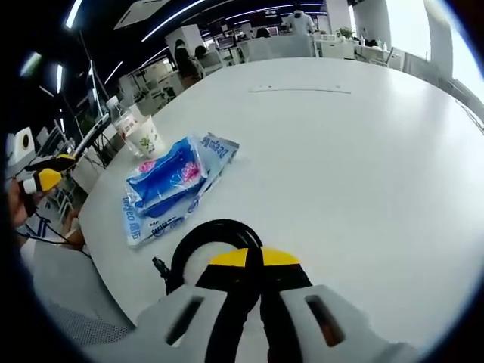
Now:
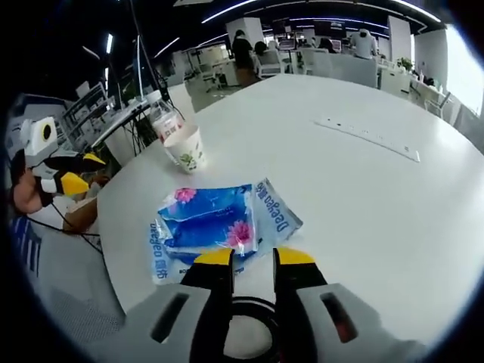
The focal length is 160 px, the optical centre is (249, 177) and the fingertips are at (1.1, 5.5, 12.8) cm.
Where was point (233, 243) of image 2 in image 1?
[186, 180]
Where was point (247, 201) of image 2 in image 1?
[191, 141]
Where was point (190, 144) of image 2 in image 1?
[146, 128]
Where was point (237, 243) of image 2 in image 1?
[189, 178]
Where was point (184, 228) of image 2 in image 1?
[149, 187]
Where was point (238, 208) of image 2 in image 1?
[185, 149]
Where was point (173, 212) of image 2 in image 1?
[139, 177]
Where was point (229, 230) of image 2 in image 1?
[182, 171]
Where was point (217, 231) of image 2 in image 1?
[173, 176]
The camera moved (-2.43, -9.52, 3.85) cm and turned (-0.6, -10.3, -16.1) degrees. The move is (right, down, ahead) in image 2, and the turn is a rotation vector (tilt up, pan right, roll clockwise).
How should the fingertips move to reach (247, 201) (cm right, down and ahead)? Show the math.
Match in image 1: (191, 141)
Lens distortion: small
Corrected for the turn = (191, 141) rotated by (0.6, 10.3, 16.1) degrees = (233, 131)
Shift in y = 131 − 201 = -70 px
Pixels from centre = 131 − 177 = -46 px
Depth = (focal length × move down − pixels from centre × move ahead) ÷ shift = (160 × (-9.52) − (-46) × 3.85) ÷ (-70) = (-1523.2 − (-177.1)) ÷ (-70) = -1346.1 ÷ (-70) = 19.2 cm
Right of the camera = (x − centre x) × depth ÷ focal length = (247 − 249) × 19.2 ÷ 160 = -0.2 cm
Down from the camera = (y − centre y) × depth ÷ focal length = (201 − 177) × 19.2 ÷ 160 = 2.9 cm
From the fingertips = (right, down, depth) − fingertips = (-0.2, 2.9, 19.2) − (1.1, 5.5, 12.8) = (-1.3, -2.6, 6.4) cm
Between the fingers? no
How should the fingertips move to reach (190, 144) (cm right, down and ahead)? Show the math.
Match in image 1: (146, 128)
Lens distortion: too large to triangulate
Depth ≈ 26.5 cm
Right of the camera ≈ -10.3 cm
Down from the camera ≈ -5.9 cm
From the fingertips = (right, down, depth) − fingertips = (-10.3, -5.9, 26.5) − (1.1, 5.5, 12.8) = (-11.4, -11.4, 13.7) cm
Between the fingers? no
